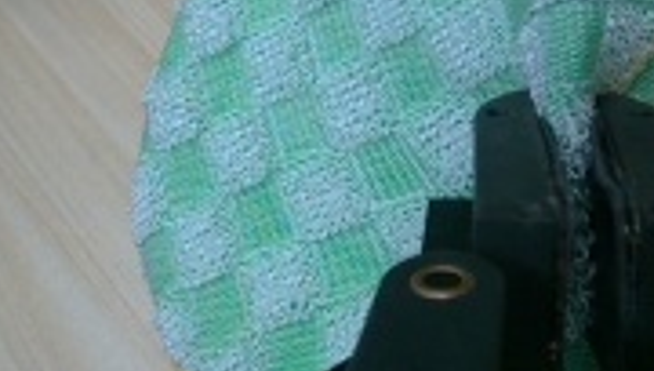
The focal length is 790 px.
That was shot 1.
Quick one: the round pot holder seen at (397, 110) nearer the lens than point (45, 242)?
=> yep
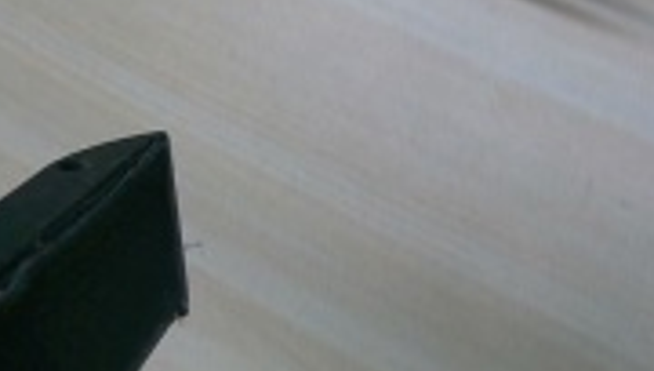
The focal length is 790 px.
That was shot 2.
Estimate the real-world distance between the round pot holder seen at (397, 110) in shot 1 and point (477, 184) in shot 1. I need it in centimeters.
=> ~4.2 centimeters
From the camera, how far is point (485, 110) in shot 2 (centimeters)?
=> ~20.4 centimeters
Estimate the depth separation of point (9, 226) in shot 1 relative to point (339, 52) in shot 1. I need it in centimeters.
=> ~14.7 centimeters
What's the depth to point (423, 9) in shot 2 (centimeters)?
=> ~22.0 centimeters
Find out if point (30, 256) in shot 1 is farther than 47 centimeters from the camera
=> nope
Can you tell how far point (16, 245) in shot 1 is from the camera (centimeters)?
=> ~27.6 centimeters
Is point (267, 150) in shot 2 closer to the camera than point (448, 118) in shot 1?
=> nope
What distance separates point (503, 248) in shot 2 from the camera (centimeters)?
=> ~19.0 centimeters
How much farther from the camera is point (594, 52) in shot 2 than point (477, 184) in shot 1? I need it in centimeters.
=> 11.9 centimeters
